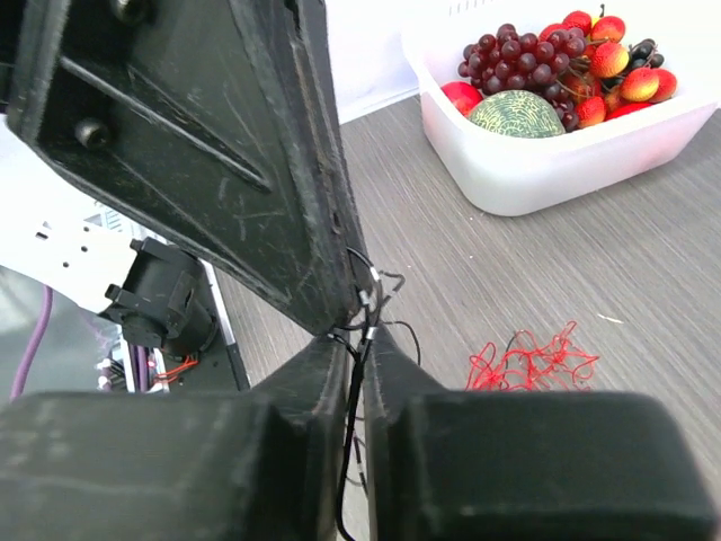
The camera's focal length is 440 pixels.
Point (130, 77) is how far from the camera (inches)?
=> 3.9 in from the camera.
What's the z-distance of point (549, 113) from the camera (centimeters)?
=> Somewhere near 46.4 cm.
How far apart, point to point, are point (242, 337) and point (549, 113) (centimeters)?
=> 41.4 cm or so.
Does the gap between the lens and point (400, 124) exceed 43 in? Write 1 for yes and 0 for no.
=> 0
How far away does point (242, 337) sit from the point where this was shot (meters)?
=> Close to 0.499 m.
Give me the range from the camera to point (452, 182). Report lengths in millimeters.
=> It's 577 mm away.
